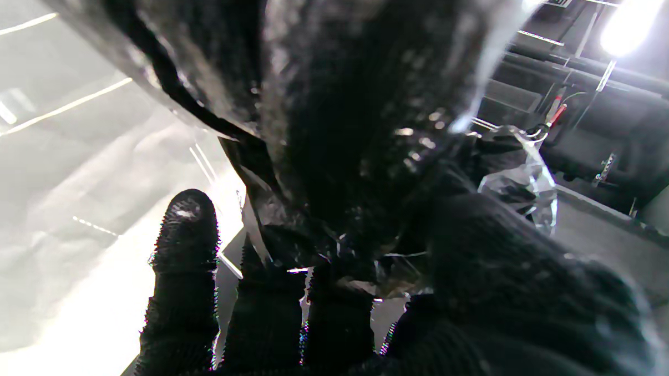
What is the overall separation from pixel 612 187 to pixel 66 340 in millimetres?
3493

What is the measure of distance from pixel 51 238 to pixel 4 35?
230mm

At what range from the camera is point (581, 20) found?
10.249ft

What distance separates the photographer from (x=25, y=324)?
1.212 ft

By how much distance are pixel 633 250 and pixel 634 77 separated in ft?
5.320

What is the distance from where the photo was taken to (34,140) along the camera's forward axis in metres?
0.316

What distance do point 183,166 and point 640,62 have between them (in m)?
3.995

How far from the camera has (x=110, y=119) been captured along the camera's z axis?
363mm

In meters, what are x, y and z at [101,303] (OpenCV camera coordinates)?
(-0.348, 0.172, 0.432)

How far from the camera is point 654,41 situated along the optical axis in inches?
116.43

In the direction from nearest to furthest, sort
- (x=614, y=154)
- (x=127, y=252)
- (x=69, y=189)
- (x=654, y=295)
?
(x=69, y=189)
(x=127, y=252)
(x=654, y=295)
(x=614, y=154)

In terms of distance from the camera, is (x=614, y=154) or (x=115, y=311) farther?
(x=614, y=154)

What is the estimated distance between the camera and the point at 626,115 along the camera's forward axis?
104.22 inches

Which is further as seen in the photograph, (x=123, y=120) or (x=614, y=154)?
(x=614, y=154)

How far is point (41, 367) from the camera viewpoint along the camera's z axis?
403 millimetres

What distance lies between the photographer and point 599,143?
2746mm

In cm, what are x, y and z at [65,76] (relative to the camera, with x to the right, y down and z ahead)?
(-29.7, -12.3, 31.7)

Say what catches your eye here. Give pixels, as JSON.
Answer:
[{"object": "crumpled bag", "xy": [333, 125]}]
